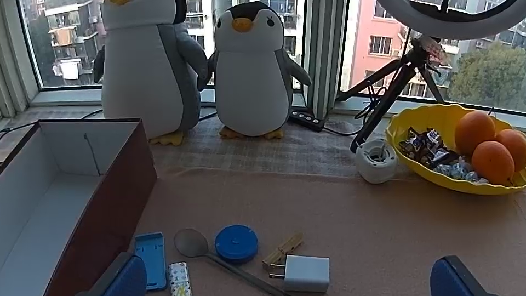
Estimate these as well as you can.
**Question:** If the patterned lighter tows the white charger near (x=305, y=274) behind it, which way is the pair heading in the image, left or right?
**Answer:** left

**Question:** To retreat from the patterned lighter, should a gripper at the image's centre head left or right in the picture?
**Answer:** right

